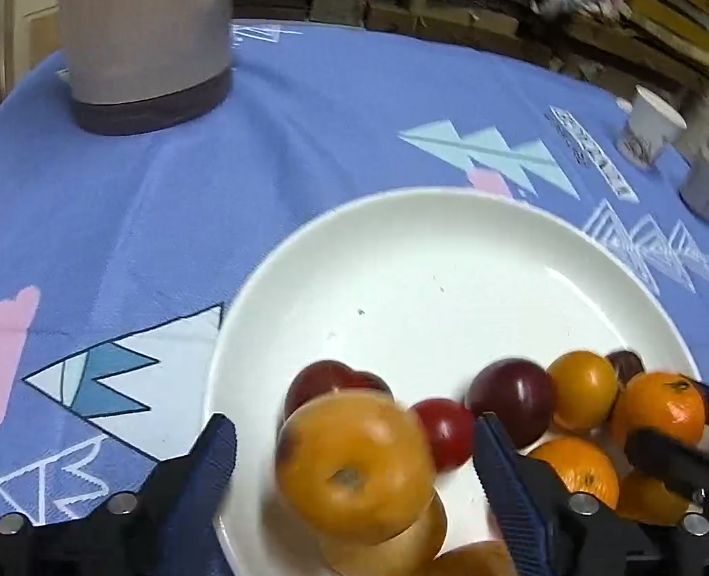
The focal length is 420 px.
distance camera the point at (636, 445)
about 5.0 inches
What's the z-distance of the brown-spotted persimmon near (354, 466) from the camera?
about 3.7 inches
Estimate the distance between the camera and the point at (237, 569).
about 4.1 inches
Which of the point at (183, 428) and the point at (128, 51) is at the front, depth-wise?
the point at (183, 428)
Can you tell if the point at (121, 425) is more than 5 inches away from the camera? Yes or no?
yes
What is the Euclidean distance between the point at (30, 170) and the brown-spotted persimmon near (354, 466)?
about 12.9 inches
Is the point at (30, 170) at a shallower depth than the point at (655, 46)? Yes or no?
yes
